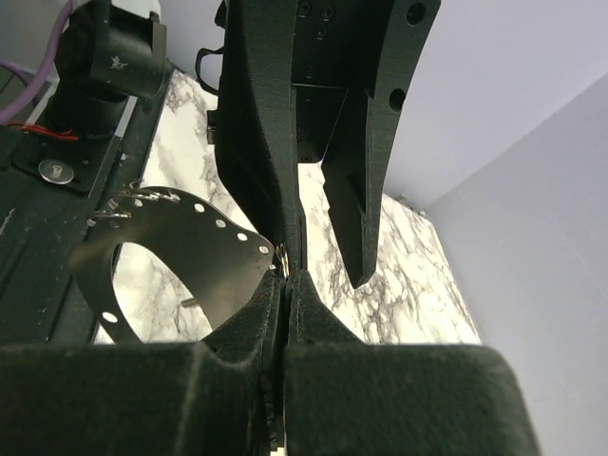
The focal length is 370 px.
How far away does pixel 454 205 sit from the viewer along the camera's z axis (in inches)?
37.56

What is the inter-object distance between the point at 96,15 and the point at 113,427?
38.2cm

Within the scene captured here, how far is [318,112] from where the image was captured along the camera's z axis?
181 mm

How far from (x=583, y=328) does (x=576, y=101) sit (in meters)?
0.482

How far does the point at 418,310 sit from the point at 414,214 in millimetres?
321

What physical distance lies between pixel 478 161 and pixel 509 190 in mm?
111

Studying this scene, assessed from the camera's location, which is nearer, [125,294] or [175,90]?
[125,294]

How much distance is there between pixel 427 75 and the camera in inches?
28.59

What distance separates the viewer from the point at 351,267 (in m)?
0.173

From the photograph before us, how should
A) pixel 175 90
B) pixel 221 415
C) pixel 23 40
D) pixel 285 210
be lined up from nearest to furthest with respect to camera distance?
pixel 221 415 → pixel 285 210 → pixel 23 40 → pixel 175 90

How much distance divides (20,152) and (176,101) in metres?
0.257

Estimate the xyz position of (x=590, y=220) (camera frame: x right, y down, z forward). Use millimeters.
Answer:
(532, -19, 691)

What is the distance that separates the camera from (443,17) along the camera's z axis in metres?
0.645

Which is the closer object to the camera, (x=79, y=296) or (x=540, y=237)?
(x=79, y=296)

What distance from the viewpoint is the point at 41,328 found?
290mm

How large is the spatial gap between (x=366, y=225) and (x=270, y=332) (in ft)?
0.292

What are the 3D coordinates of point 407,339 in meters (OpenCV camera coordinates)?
(0.162, 0.176, 0.601)

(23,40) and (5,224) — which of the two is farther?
(23,40)

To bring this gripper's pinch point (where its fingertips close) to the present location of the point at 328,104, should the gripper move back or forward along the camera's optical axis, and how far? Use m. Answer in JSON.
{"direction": "forward", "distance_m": 0.029}

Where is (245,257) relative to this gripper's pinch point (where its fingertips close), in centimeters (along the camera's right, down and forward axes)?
(-2.0, -0.8, 0.9)

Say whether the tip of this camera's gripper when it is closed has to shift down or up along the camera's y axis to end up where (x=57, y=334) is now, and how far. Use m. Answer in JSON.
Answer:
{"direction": "down", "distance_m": 0.064}

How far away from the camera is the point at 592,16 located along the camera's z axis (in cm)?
67.0

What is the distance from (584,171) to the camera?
728 mm

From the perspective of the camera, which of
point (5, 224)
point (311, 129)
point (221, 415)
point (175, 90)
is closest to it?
point (221, 415)

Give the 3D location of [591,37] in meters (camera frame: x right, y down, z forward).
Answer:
(0.540, -0.367, 0.699)

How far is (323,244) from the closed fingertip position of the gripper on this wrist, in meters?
0.451

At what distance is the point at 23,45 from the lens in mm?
432
